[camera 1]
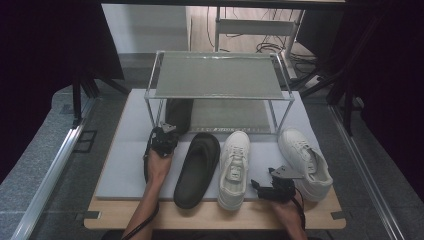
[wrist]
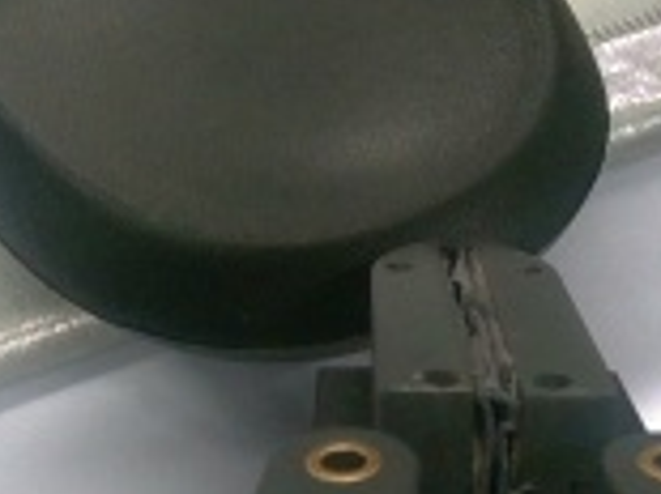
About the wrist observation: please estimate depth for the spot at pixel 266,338 4.6 in
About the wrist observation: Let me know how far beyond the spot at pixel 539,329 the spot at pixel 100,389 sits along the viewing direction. 2.0 in
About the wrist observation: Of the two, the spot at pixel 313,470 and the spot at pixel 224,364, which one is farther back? The spot at pixel 224,364
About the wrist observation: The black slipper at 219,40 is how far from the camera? 5.2 in
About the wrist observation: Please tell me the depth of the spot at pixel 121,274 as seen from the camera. 4.6 in
